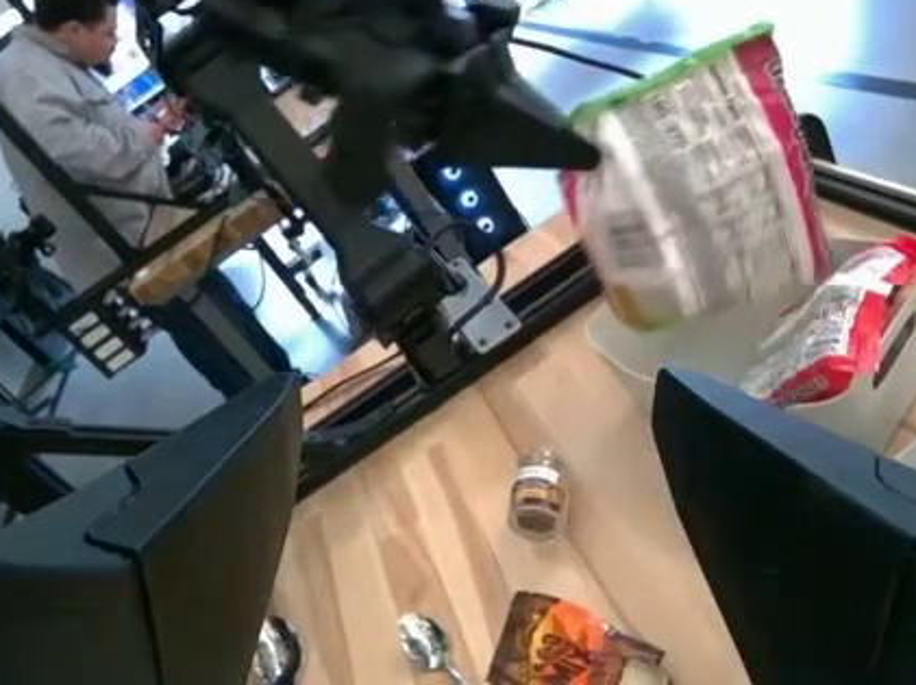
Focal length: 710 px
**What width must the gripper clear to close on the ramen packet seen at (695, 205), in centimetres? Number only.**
10.8

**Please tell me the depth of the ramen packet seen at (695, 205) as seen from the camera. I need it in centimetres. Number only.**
32.6

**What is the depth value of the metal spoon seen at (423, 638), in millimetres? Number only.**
483

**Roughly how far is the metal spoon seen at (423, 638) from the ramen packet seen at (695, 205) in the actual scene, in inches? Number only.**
13.5

